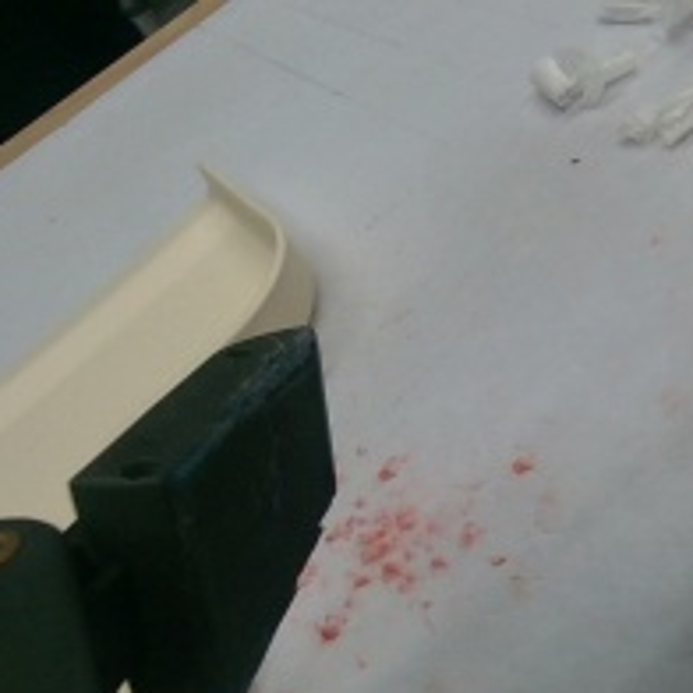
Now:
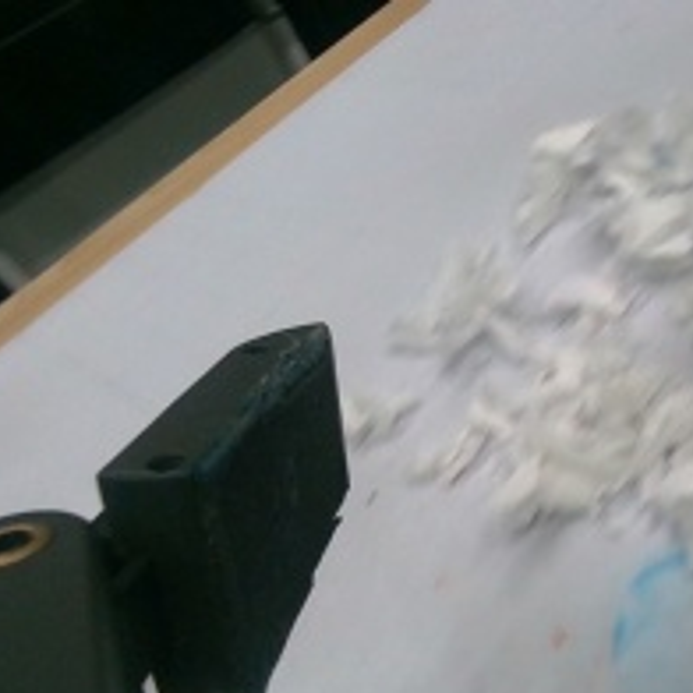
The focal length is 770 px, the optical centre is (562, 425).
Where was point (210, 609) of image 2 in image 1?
on the gripper
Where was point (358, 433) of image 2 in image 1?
[561, 100]
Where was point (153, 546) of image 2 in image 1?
on the gripper
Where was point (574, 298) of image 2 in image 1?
out of view
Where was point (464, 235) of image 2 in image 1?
out of view
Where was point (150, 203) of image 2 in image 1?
out of view
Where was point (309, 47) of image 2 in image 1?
out of view
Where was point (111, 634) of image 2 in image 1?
on the gripper
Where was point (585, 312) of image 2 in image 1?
out of view
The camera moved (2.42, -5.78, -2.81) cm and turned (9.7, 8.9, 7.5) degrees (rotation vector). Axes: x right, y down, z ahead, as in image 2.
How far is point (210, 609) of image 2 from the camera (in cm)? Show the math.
Same point in image 1: it moves with the camera, so can't triangulate
Depth ≈ 7.5 cm
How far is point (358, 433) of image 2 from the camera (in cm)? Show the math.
Same point in image 1: (561, 100)
Lens distortion: small
Corrected for the turn = (561, 100) rotated by (-9.7, -8.9, -7.5) degrees = (411, 251)
Parallax in y = 251 − 433 = -182 px
Pixels from centre = 251 − 425 = -174 px
Depth = (focal length × move down − pixels from centre × move ahead) ÷ parallax = (770 × (-5.78) − (-174) × (-2.81)) ÷ (-182) = (-4450.6 − 488.94) ÷ (-182) = -4939.54 ÷ (-182) = 27.1 cm
